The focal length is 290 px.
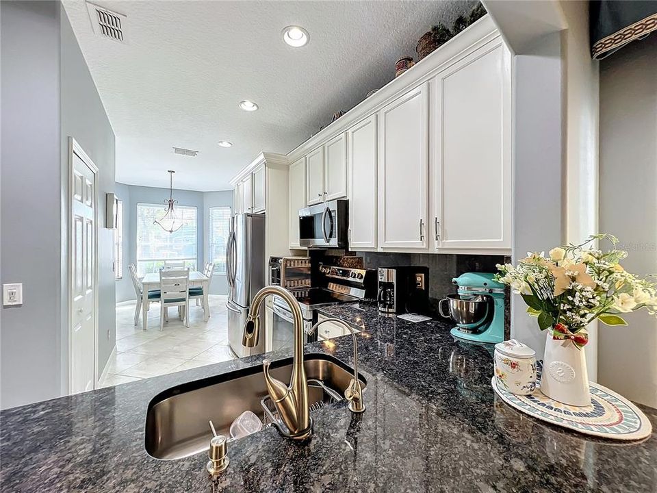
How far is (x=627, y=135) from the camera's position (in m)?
1.12

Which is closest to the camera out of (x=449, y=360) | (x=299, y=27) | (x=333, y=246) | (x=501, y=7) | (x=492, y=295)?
(x=501, y=7)

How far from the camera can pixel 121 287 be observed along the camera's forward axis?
6.32m

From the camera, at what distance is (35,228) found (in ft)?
5.04

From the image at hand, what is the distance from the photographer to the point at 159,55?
2004 millimetres

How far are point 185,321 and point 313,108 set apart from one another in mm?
4073

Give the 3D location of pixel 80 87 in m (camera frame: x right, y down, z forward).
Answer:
(-1.73, -1.11, 2.00)

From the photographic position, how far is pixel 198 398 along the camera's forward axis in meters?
1.07

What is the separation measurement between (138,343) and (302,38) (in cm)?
430

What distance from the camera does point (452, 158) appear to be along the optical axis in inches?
59.5

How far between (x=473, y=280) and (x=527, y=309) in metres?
0.49

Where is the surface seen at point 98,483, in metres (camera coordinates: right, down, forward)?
(-0.48, 0.49, 0.60)

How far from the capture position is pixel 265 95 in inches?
99.1

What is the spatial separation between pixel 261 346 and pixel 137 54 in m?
2.72

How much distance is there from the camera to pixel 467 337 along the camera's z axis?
147cm

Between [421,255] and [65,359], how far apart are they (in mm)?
2349

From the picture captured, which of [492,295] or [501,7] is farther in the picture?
[492,295]

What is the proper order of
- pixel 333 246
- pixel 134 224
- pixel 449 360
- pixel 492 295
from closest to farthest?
pixel 449 360, pixel 492 295, pixel 333 246, pixel 134 224

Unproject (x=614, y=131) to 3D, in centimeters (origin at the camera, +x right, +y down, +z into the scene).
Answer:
(115, -46, 115)

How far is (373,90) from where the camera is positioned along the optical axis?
7.53 ft

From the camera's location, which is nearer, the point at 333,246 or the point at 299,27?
the point at 299,27

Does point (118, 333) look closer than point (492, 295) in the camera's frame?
No

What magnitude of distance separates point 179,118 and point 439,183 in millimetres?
2815
